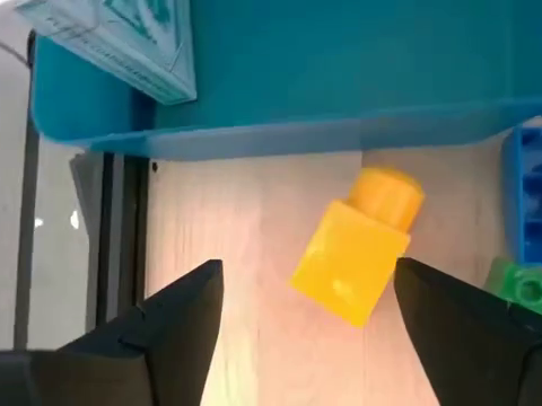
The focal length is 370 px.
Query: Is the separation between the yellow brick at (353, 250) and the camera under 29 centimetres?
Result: yes
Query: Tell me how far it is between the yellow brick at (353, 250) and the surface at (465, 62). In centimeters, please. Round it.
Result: 10 centimetres
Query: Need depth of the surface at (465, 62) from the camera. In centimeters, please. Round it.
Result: 15 centimetres
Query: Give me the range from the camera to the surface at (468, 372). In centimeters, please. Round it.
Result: 7 centimetres
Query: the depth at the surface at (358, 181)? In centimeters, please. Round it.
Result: 14 centimetres
